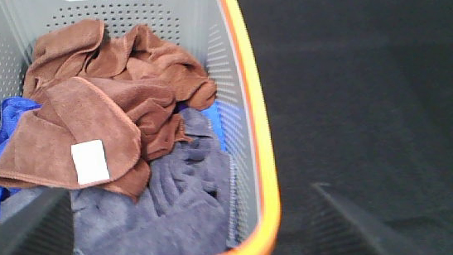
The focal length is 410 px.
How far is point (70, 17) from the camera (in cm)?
52.3
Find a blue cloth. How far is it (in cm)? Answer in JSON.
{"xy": [14, 107], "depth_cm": 45.9}
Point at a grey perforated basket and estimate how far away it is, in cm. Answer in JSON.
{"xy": [17, 3], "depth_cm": 49.1}
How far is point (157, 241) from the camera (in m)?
0.34
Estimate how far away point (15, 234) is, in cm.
8.8
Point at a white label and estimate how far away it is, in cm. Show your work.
Pixel: (87, 154)
Endpoints: (85, 142), (94, 181)
Size in the image = √((94 - 85)² + (181 - 142)²) = 40 px
Real size ≈ 3.5 cm
Depth = focal length × real size / size in the image = 410 × 3.5 / 40 = 35.9 cm
